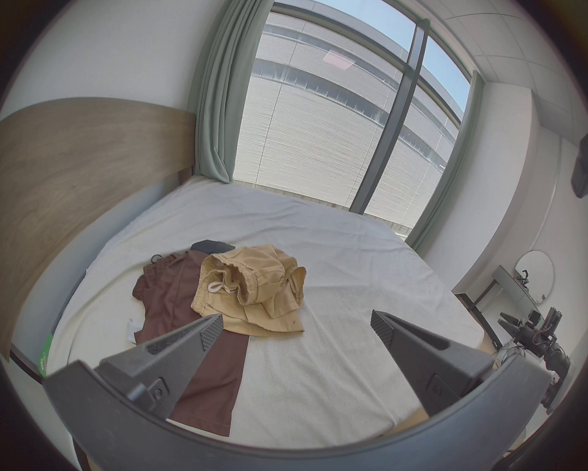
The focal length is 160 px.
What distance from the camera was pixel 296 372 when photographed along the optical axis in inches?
11.72

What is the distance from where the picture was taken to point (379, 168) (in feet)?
4.461

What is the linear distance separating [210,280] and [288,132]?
128.0 centimetres

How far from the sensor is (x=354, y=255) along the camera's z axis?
0.821 metres

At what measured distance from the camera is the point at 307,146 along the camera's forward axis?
1.275 m

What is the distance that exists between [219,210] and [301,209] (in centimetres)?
59.8

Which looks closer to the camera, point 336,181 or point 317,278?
point 317,278

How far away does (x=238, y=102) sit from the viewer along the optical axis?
0.871 meters

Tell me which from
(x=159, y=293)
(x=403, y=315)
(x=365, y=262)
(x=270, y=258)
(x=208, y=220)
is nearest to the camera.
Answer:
(x=159, y=293)

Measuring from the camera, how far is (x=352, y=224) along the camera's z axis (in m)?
1.224

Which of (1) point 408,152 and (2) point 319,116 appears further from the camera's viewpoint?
(1) point 408,152

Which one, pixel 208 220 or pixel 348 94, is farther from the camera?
pixel 348 94

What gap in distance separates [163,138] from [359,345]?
123.0 cm

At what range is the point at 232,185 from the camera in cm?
115.8

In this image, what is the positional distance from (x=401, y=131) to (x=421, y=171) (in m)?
0.559

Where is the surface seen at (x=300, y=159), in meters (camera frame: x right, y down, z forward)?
(0.063, -0.676, 1.324)

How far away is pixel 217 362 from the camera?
0.812ft

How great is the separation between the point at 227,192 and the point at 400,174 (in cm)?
169.3

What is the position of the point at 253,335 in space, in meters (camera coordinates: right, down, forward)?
(-0.096, 0.239, 0.339)

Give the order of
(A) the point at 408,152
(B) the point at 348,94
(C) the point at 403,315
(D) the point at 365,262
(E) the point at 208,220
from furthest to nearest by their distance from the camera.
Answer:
(A) the point at 408,152, (B) the point at 348,94, (D) the point at 365,262, (E) the point at 208,220, (C) the point at 403,315

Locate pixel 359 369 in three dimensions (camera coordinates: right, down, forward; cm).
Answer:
(17.8, 35.8, 33.0)

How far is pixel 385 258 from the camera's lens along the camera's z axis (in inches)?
35.83

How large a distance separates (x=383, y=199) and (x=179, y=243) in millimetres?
1820
